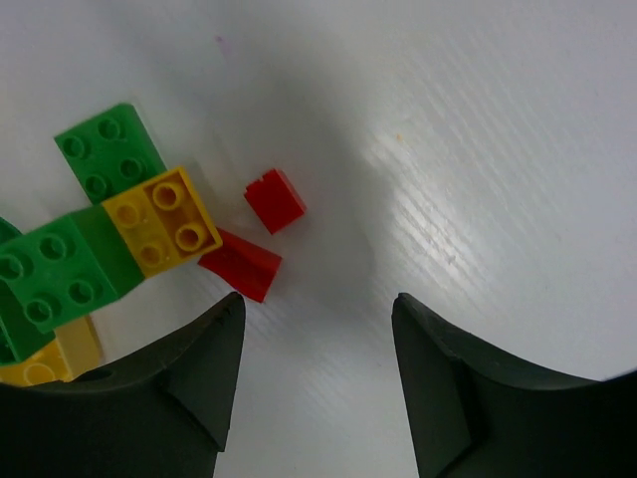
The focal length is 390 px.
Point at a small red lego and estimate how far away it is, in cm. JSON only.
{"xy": [273, 198], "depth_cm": 15.0}
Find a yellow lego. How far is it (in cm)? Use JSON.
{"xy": [164, 224], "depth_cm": 13.8}
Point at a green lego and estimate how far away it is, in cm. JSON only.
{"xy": [111, 154], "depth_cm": 15.1}
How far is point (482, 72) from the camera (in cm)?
15.1
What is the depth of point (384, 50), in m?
0.149
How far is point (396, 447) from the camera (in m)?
0.193
